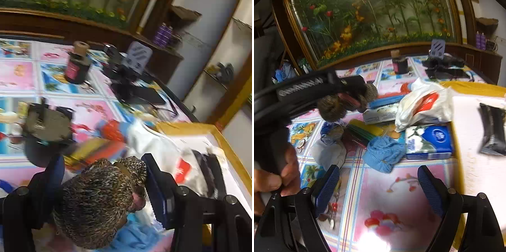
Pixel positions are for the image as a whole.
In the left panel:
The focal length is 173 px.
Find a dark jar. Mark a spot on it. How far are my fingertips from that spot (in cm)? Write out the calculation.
Where the fingertips would meet: at (102, 156), depth ≈ 13.1 cm
Dark jar: at (76, 69), depth ≈ 37.2 cm
Ahead = object depth − fingertip depth = 37.2 − 13.1 = 24.1 cm
Right of the fingertips ≈ -5.7 cm
Down from the fingertips ≈ -12.9 cm
Total distance = √(ahead² + right² + down²) = √(24.1² + (-5.7)² + (-12.9)²) = 27.9 cm
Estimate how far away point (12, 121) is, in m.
0.248
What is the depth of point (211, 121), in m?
1.215
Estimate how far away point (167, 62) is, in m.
1.567
